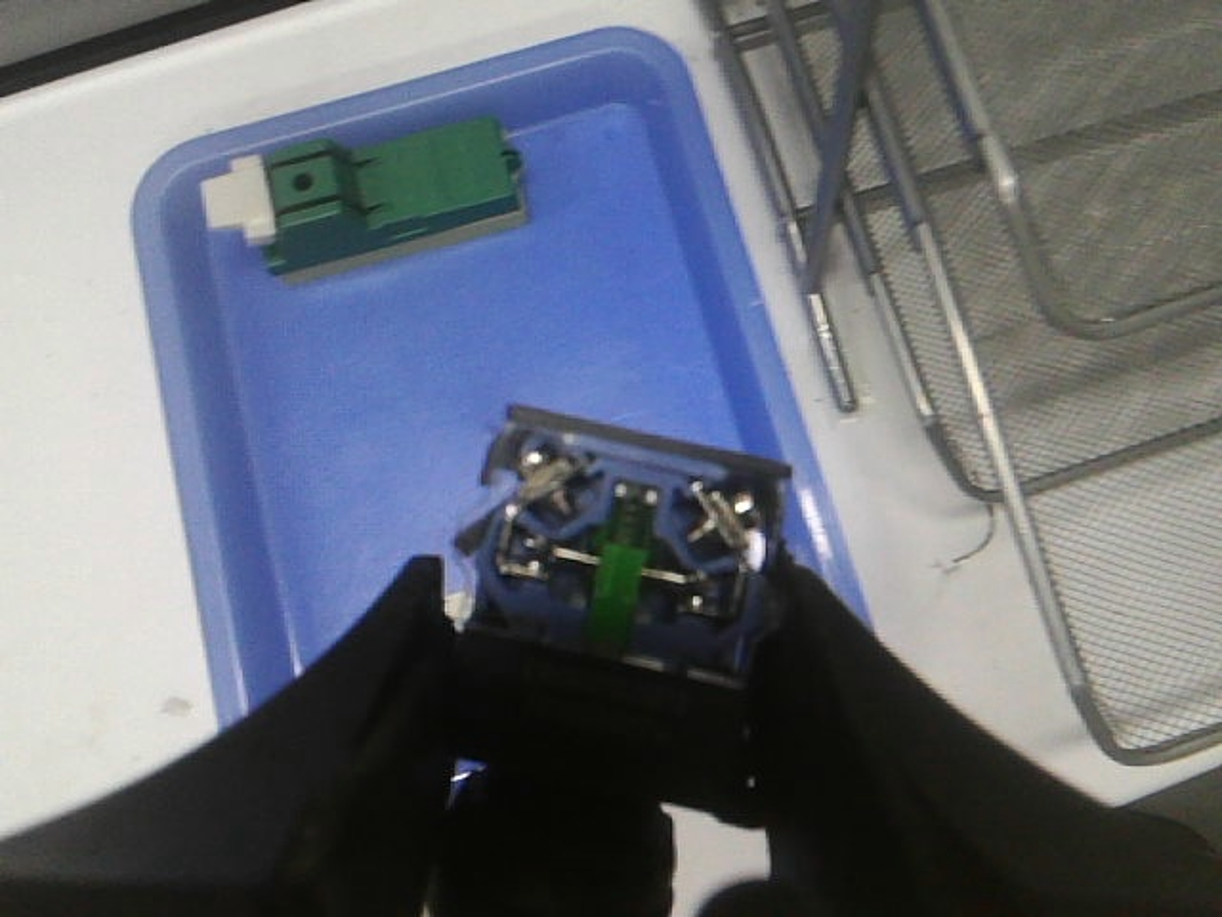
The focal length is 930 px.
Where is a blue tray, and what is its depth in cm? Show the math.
Position in the image: (337, 402)
Opposite edges: (169, 419), (765, 313)
Size in pixels = sqrt((765 - 169)**2 + (419 - 313)**2) = 605 px
Physical size ~ 26.0 cm
Distance = focal length * physical size / size in pixels = 930 * 26.0 / 605 = 40.0 cm
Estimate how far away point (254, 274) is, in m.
0.445
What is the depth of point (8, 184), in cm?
46.1
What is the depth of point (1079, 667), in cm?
28.9
